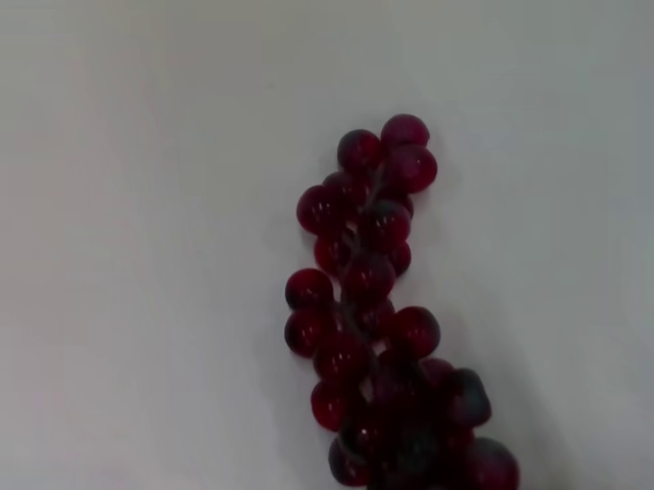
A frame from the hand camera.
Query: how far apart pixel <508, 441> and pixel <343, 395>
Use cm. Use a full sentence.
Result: The distance separating pixel <508, 441> and pixel <343, 395> is roughly 5.9 centimetres.
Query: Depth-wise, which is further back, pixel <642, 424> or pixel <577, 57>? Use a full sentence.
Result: Out of pixel <642, 424> and pixel <577, 57>, the one further from the camera is pixel <577, 57>.
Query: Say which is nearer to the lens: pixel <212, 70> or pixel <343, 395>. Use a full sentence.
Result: Of pixel <343, 395> and pixel <212, 70>, the one nearer the lens is pixel <343, 395>.
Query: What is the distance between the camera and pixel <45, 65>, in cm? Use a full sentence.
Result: The depth of pixel <45, 65> is 26.3 centimetres.
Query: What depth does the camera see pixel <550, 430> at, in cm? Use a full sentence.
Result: The distance from the camera to pixel <550, 430> is 20.3 centimetres.
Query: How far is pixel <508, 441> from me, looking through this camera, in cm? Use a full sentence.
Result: The depth of pixel <508, 441> is 20.2 centimetres.
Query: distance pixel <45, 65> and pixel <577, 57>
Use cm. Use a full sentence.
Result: The distance from pixel <45, 65> to pixel <577, 57> is 21.3 centimetres.
